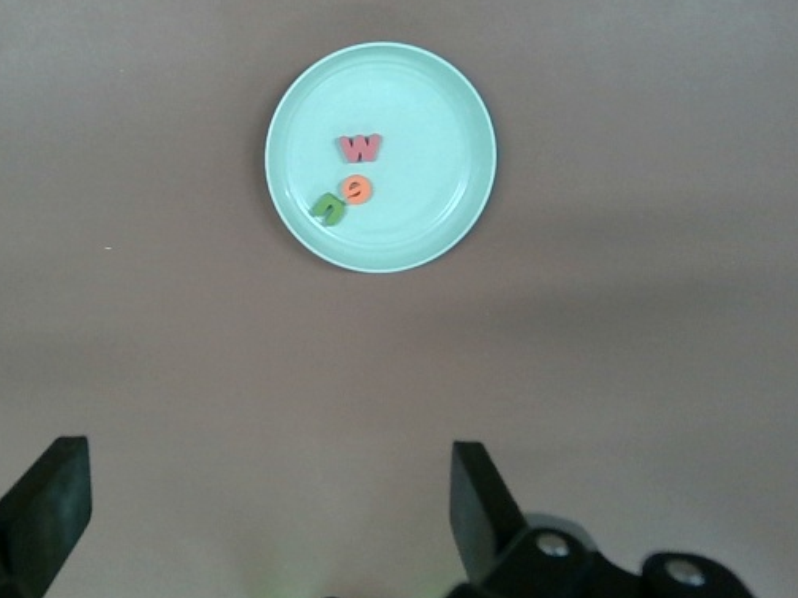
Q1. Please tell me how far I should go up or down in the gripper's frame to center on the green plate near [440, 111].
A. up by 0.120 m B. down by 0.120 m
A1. A. up by 0.120 m

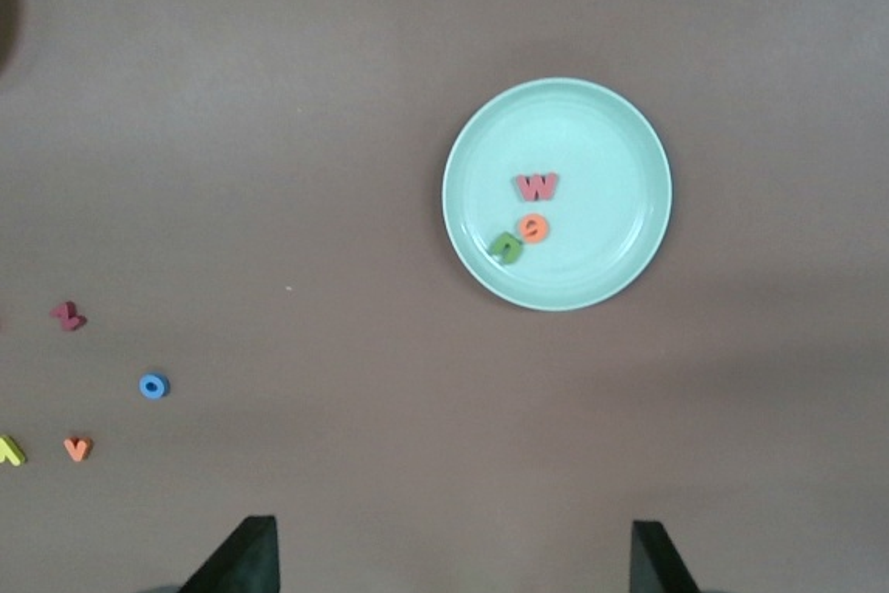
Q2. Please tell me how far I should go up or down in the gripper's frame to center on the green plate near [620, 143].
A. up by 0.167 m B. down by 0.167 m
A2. A. up by 0.167 m

